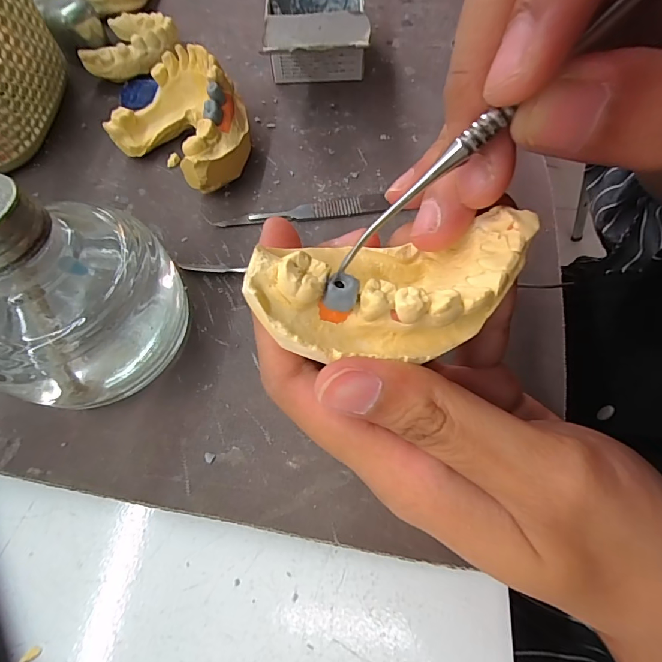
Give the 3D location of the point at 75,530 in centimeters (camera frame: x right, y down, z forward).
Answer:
(-9.0, 7.0, 14.0)

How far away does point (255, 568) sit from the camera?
135 mm

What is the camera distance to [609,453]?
0.092 metres

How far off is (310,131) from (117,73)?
12.2cm

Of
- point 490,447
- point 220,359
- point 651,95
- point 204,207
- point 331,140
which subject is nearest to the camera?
point 651,95

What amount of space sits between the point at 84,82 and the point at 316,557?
0.297m

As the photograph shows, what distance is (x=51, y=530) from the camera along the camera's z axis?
0.459 feet

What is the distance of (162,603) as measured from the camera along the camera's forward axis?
0.428 ft

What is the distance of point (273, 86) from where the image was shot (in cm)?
24.2

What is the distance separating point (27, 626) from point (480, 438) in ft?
0.507

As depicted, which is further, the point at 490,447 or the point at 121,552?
the point at 121,552

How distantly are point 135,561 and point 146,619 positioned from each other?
0.058 ft

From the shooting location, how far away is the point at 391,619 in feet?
0.418

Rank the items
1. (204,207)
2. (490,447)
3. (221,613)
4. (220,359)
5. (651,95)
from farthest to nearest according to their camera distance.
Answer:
(204,207) > (220,359) > (221,613) > (490,447) > (651,95)

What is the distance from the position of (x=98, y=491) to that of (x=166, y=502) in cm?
2.5

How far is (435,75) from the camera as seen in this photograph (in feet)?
0.801

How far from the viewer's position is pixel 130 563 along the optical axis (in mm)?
136

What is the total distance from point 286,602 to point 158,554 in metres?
0.047

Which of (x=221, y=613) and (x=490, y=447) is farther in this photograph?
(x=221, y=613)

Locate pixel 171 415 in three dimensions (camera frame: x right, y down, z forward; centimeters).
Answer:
(-6.3, 3.3, 15.5)

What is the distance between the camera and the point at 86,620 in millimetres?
129

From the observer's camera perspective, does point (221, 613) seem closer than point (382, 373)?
No

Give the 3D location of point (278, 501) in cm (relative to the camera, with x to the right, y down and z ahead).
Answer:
(-1.8, 6.0, 13.9)
